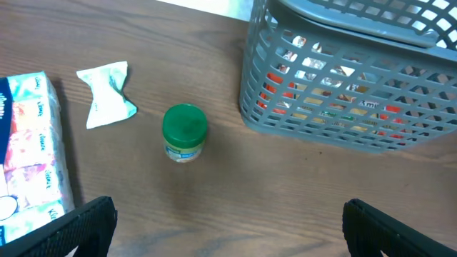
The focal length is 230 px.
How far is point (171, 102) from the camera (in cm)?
45.0
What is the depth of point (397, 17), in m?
0.462
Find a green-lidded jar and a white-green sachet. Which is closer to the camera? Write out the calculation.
Green-lidded jar: pixel (185, 133), depth ≈ 33.2 cm
White-green sachet: pixel (107, 93), depth ≈ 37.7 cm
Compare the depths: 33.2 < 37.7
Closer: green-lidded jar
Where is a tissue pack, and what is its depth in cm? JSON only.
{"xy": [32, 157], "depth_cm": 29.9}
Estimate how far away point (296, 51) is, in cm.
25.6
